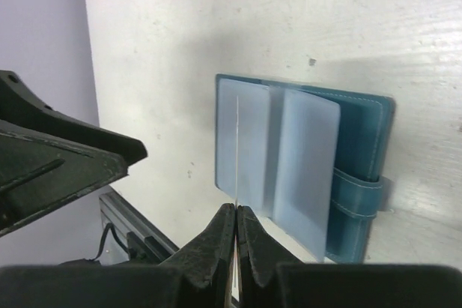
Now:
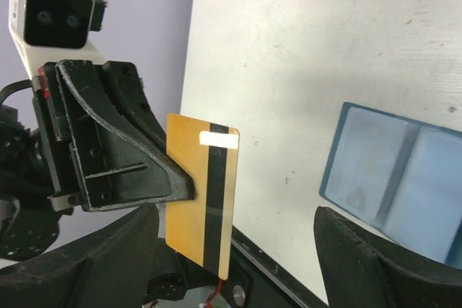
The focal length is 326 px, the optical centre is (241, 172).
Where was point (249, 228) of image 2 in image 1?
[172, 232]
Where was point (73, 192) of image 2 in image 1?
moved
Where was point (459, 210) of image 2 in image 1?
[325, 188]
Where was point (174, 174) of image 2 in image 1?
moved
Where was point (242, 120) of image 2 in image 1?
[144, 113]
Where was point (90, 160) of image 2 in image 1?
moved
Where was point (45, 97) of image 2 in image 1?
moved
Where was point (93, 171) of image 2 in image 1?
moved
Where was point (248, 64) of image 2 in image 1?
[137, 49]
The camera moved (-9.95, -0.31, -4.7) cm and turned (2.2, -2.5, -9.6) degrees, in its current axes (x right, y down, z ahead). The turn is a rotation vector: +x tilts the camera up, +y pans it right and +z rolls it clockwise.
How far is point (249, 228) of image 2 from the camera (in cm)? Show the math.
Same point in image 1: (172, 232)
Lens distortion: small
With the camera's turn undone = (172, 232) rotated by (-2.2, 2.5, 9.6) degrees = (176, 233)
Disparity in x = 176 - 249 = -73 px
Pixels from centre = 176 - 241 = -65 px
Depth = (focal length * move right - pixels from centre * move ahead) / disparity = (326 * (-9.95) - (-65) * (-4.7)) / (-73) = (-3243.7 - 305.5) / (-73) = -3549.2 / (-73) = 48.6 cm
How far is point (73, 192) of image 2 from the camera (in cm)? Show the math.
Same point in image 1: it moved, so can't triangulate
Estimated depth ~ 21.9 cm
